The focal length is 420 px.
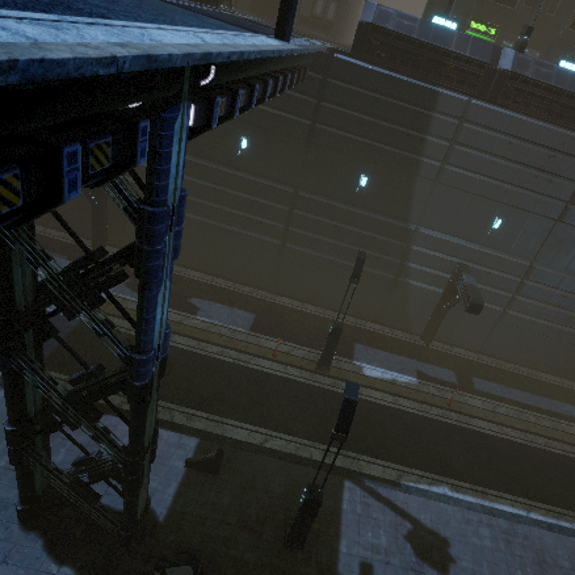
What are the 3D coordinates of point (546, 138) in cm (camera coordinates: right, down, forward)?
(1093, -628, 1626)

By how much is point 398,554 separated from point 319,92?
17065 millimetres

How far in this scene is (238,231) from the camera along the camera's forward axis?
21.3 meters

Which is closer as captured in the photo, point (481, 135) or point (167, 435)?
point (167, 435)

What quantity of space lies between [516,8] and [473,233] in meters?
13.9

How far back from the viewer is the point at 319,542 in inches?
497

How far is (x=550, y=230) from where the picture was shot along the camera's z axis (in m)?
18.5

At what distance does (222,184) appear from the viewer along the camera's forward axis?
20197 mm

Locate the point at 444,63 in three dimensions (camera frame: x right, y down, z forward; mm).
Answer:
(6521, -9276, 16404)

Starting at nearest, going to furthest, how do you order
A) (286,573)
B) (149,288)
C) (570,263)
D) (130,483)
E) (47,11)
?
(47,11) → (149,288) → (130,483) → (286,573) → (570,263)

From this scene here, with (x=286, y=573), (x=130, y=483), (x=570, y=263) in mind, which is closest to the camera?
(x=130, y=483)

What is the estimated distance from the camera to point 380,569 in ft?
40.3

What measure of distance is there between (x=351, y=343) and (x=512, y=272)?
344 inches

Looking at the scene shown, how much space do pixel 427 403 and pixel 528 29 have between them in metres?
17.6

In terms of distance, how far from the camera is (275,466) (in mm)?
14422

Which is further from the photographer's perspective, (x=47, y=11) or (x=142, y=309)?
(x=142, y=309)

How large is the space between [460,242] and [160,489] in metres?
15.8

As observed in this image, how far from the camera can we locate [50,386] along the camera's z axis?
9154mm

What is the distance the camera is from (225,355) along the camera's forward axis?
18.3m

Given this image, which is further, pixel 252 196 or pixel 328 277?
pixel 328 277

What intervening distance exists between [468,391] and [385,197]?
33.3 feet

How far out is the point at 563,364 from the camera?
21.8 meters

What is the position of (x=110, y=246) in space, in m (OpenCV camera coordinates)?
(-9.07, -2.22, 23.30)
